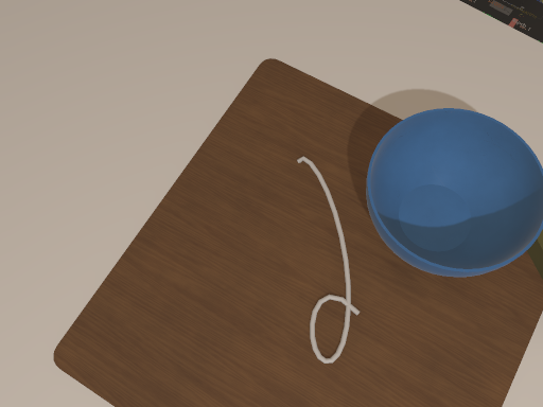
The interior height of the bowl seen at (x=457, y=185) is 80 millimeters.
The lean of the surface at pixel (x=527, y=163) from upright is 5 degrees.
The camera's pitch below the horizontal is 68 degrees.
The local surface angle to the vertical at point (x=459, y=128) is 12 degrees.
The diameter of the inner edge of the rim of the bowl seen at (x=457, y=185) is 151 millimeters.
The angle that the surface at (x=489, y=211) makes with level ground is 47 degrees.
